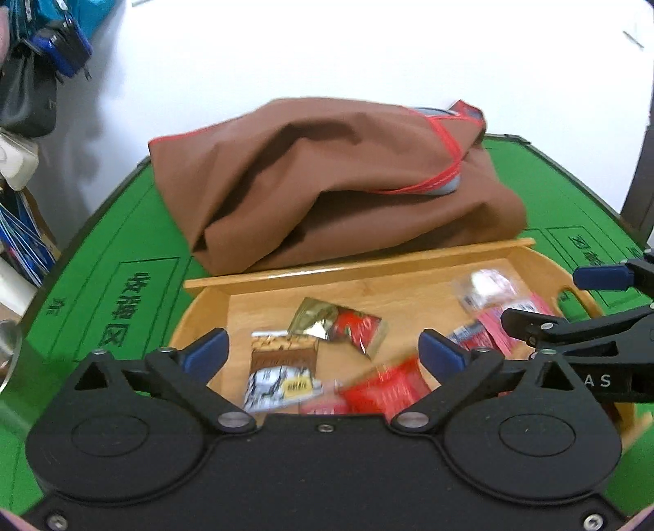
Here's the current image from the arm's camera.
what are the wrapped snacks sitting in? a wooden tray
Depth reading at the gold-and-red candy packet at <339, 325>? 9.1 inches
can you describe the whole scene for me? a light wooden tray with several small wrapped snacks sits on a green table with printed markings, and a brown cloth with red trim is bunched up behind it. black gripper jaws with blue pads reach in from the bottom and the right. there's a white wall at the back and some bags and other items along the left side.
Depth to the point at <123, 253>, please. 14.1 inches
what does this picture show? a gripper reaching over a green table that holds a tray of wrapped snacks and a crumpled piece of fabric.
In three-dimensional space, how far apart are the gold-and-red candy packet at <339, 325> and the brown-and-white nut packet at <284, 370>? 2.3 inches
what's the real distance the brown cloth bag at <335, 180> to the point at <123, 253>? 12.7 inches
